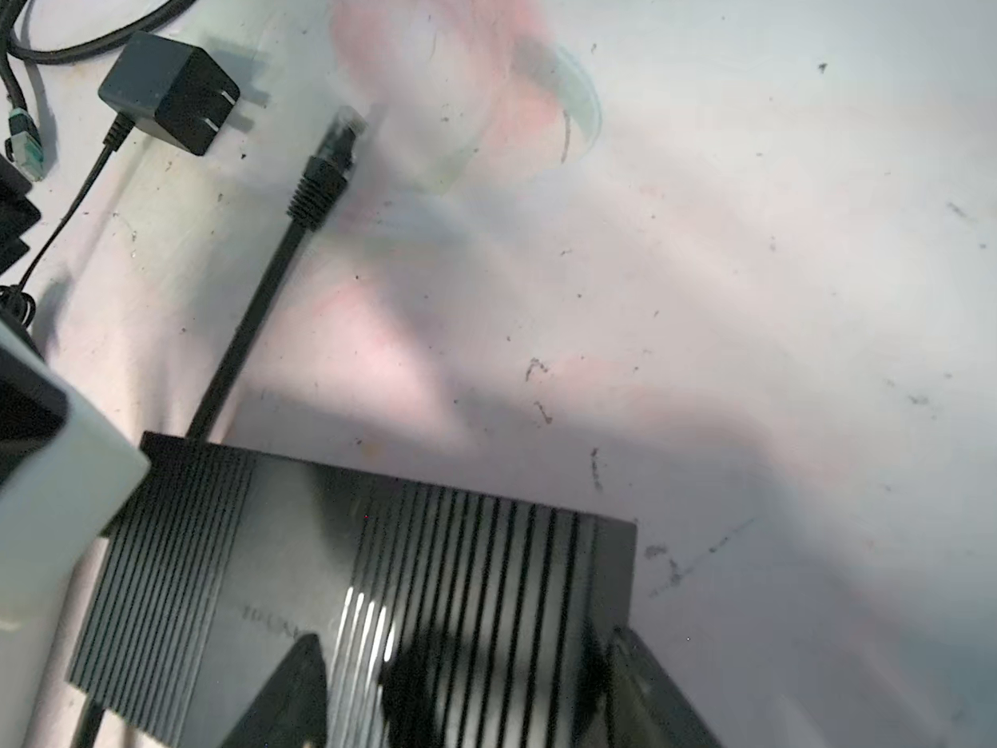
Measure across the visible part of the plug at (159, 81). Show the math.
True span ≈ 5.3 cm
Opposite edges: (119, 57), (224, 120)
Span in the image = sqrt((224 - 119)^2 + (120 - 57)^2) = 122 px
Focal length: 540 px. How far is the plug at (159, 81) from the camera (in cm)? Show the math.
Depth = focal length * true span / span in the image = 540 * 5.3 / 122 = 23.5 cm
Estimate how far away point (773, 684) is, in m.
0.114
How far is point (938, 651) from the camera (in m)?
0.106
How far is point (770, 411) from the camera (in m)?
0.129
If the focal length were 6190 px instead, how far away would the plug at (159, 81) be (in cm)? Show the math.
Depth = focal length * true span / span in the image = 6190 * 5.3 / 122 = 268.9 cm
